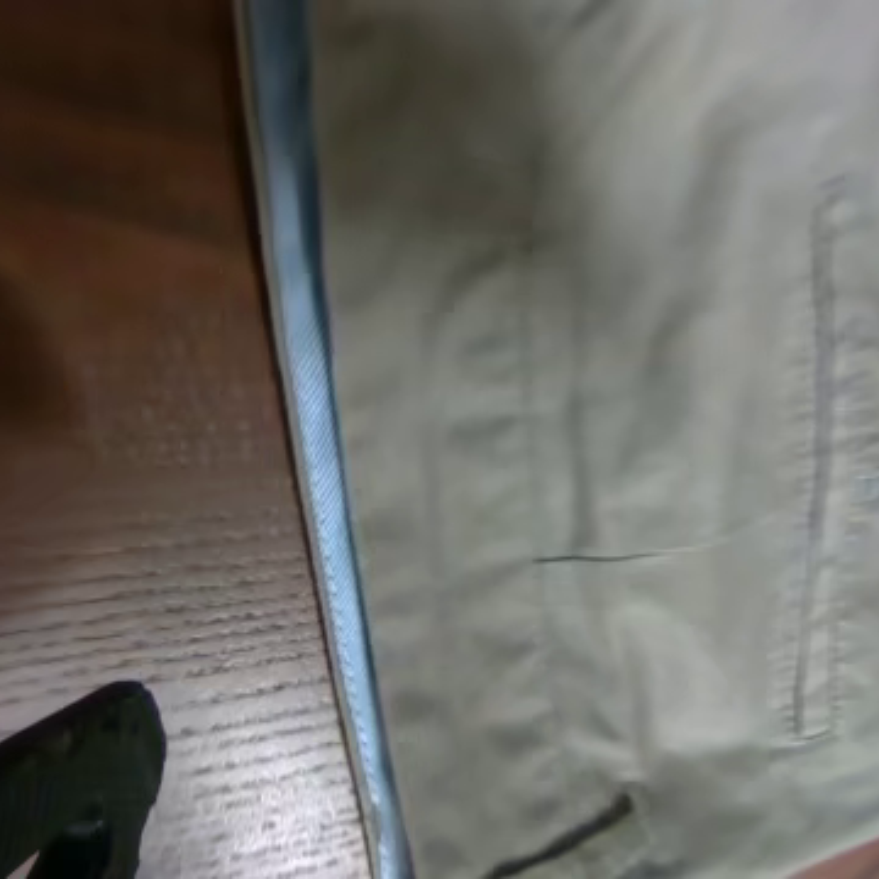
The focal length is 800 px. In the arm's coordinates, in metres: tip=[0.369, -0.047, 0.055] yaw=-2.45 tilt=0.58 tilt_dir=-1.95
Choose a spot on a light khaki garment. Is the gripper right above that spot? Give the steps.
Light khaki garment: at (816, 279)
Where the gripper would land: (354, 555)
Gap right in the image ≈ 0.121 m
Gap up in the image ≈ 0.054 m
Image right, in the arm's axes = (cos(yaw), sin(yaw)) = (cos(-2.45), sin(-2.45)) = (-0.770, -0.638)
Image up, in the arm's axes = (-sin(yaw), cos(yaw)) = (0.638, -0.770)
Move = gap right · image right + gap up · image up = 0.121 · (-0.770, -0.638) + 0.054 · (0.638, -0.770) = (-0.059, -0.119) m
Target = tip + move = (0.369, -0.047) + (-0.059, -0.119) = (0.310, -0.166) m
Distance to move = √((-0.059)² + (-0.119)²) = 0.133 m
Lined up (within 0.02 m)? 0.133 ≥ 0.02, so no
